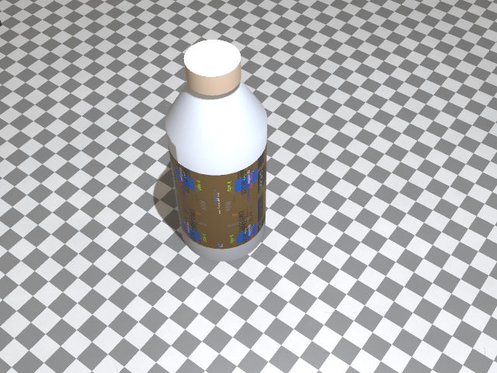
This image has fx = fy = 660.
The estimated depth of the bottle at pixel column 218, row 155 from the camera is 0.364 m.
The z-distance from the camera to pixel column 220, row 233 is 0.420 m.
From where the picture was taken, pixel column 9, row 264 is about 0.445 m away.
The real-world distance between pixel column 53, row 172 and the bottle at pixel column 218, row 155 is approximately 0.186 m.
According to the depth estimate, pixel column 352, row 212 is 0.471 m from the camera.
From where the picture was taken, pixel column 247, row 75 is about 0.564 m away.
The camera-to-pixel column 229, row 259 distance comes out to 0.444 m.
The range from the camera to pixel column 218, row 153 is 0.364 m.
